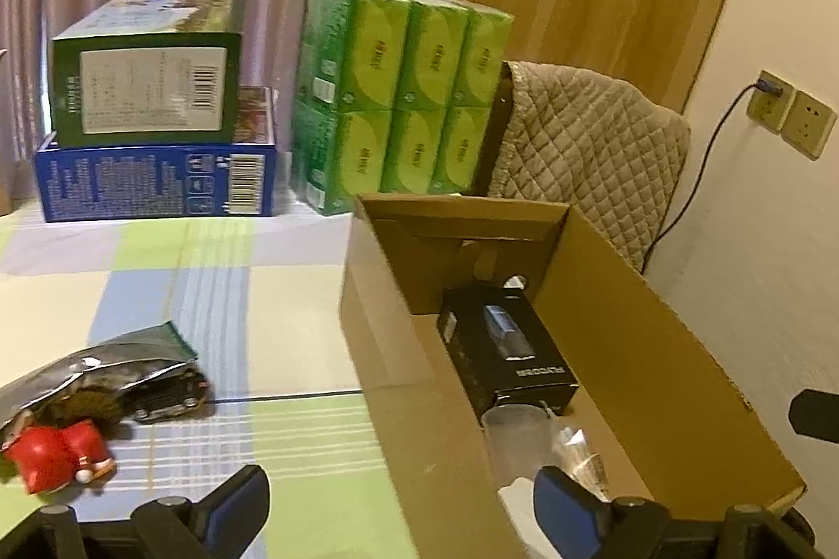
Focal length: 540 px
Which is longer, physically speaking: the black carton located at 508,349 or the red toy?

black carton

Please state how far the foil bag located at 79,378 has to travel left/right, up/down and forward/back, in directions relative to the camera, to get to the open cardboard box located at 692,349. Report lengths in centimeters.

44.0 right, 2.0 up, 3.7 forward

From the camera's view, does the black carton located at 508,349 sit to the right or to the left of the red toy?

right

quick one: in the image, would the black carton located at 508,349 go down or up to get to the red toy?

down

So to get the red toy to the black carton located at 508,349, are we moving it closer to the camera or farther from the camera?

farther

